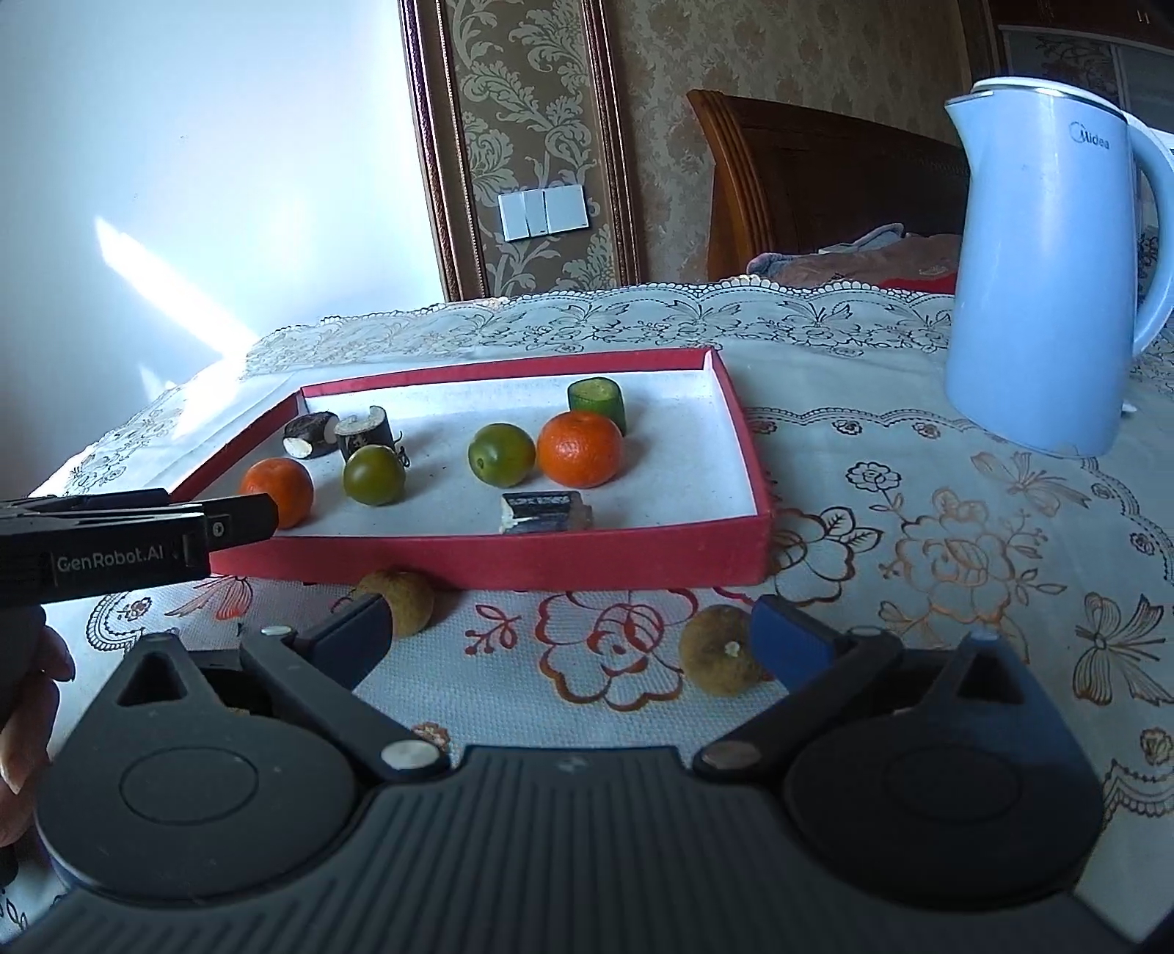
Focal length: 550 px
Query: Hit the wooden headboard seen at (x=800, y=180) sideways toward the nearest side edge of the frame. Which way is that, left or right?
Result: Right
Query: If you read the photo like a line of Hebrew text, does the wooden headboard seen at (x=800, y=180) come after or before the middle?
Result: Before
